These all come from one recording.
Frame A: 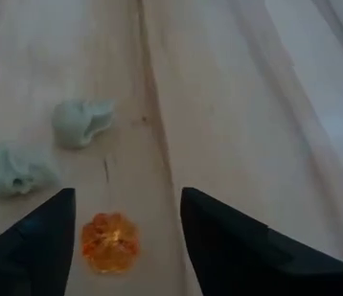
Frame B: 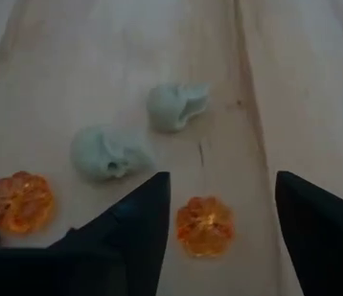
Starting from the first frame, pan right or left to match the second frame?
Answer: left
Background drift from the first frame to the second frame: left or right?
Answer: right
